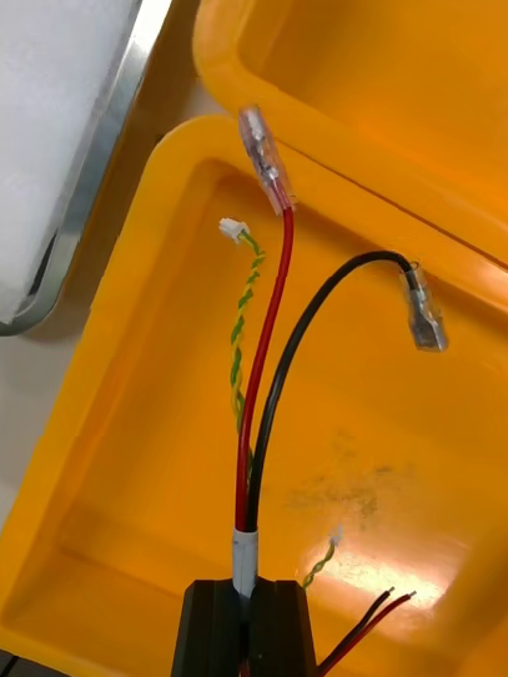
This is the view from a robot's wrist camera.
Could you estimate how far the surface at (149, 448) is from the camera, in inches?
12
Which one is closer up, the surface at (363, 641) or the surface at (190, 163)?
surface at (190, 163)
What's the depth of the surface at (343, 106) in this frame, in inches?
9
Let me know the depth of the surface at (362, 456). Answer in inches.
12
